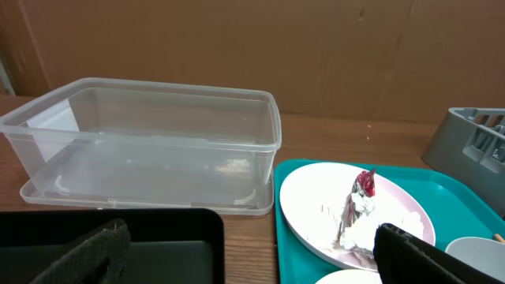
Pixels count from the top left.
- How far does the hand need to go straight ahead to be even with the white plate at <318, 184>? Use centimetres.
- About 24.0 centimetres.
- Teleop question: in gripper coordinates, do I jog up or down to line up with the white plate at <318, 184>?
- Down.
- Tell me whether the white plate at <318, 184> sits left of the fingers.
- Nope.
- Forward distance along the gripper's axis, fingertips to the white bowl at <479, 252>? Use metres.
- About 0.112 metres.
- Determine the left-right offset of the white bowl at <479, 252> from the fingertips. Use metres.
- Right 0.229 metres.
